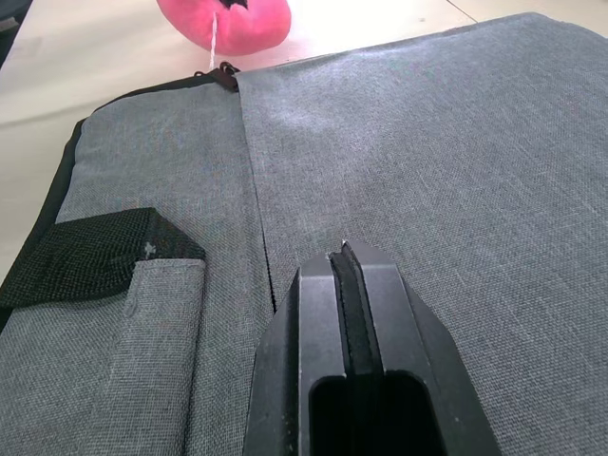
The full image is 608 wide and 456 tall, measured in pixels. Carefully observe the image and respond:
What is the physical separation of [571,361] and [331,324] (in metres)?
0.066

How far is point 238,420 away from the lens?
0.279 ft

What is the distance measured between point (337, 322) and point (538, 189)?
90 millimetres

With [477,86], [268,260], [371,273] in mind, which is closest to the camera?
[371,273]

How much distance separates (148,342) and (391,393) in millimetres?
66

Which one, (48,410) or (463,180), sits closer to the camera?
(48,410)

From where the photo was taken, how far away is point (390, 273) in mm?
73

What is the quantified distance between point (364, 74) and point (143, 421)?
0.159m

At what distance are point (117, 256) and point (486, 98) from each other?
0.498 feet

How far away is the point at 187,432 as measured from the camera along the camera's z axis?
0.286 ft

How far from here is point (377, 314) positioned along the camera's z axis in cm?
6.4

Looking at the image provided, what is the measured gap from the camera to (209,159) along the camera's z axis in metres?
0.146

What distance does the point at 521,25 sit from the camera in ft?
0.626

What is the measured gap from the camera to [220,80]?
18.5 cm

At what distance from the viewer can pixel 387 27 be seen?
0.287 meters

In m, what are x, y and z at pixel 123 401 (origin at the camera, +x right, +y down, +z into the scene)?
(-0.042, 0.041, 0.086)

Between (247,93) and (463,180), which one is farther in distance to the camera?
(247,93)

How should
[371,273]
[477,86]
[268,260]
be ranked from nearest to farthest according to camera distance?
[371,273], [268,260], [477,86]

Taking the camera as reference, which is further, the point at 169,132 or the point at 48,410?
the point at 169,132

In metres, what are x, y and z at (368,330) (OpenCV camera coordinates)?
(0.010, 0.017, 0.062)

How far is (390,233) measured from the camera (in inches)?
4.38

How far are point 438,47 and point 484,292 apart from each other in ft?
0.454

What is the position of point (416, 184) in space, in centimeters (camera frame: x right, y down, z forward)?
(3.7, -1.3, 12.3)
